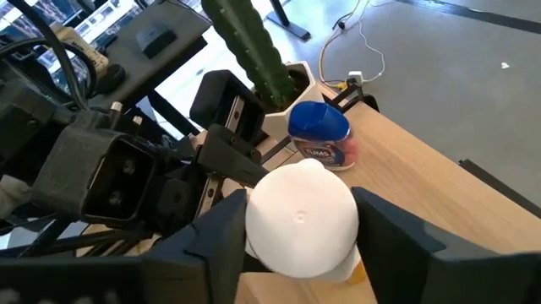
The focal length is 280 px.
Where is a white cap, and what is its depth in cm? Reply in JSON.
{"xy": [300, 220], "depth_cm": 9.1}
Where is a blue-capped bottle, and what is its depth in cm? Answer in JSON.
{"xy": [319, 133], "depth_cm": 28.2}
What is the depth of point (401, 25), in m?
1.887
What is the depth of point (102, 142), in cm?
14.8
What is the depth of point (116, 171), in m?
0.154
